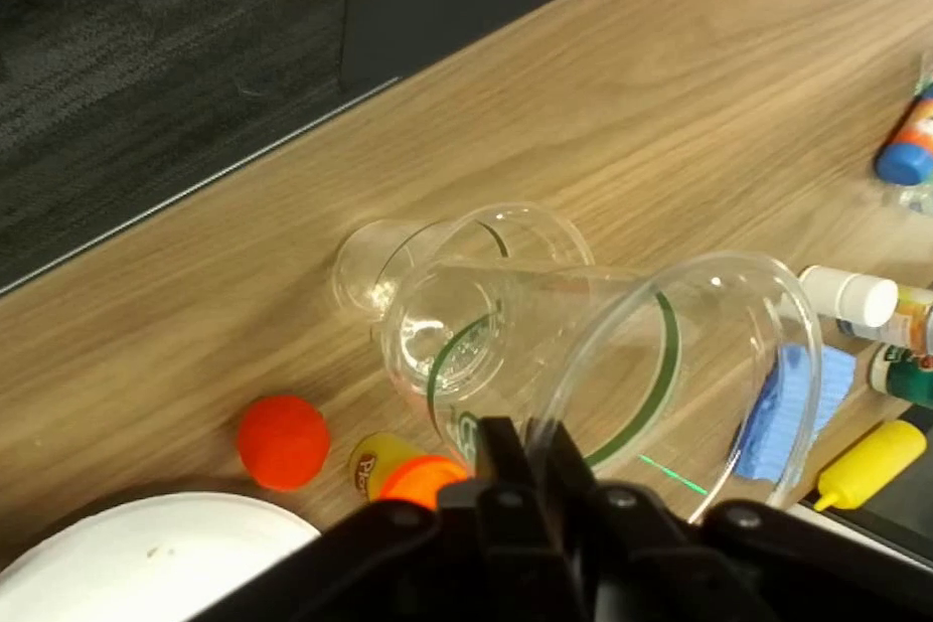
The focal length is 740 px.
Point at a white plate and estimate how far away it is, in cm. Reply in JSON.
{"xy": [129, 572], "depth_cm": 35.9}
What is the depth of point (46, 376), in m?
0.318
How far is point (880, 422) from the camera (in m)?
0.645
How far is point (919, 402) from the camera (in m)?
0.587
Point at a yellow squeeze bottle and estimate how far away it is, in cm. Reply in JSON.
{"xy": [876, 459], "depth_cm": 61.9}
